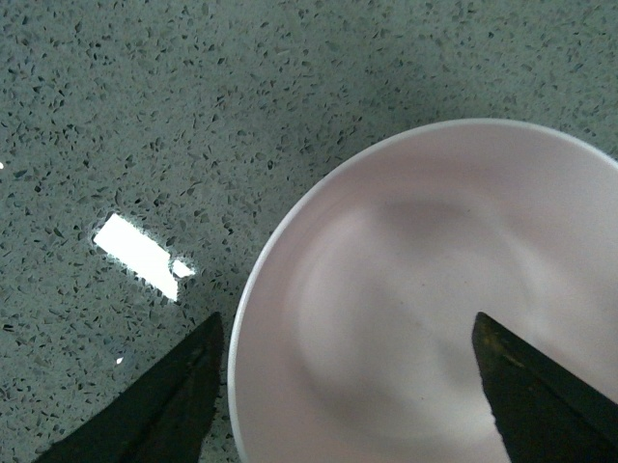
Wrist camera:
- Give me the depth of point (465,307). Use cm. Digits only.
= 13.4
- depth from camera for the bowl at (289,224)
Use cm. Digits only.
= 8.5
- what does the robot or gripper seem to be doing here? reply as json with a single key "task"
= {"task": "grasping or placing a bowl"}
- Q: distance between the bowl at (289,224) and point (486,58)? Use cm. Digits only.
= 10.3
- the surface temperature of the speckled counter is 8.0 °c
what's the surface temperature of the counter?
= the counter's surface temperature is 8.0 °c.
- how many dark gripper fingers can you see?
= two
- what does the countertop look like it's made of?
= speckled stone or terrazzo
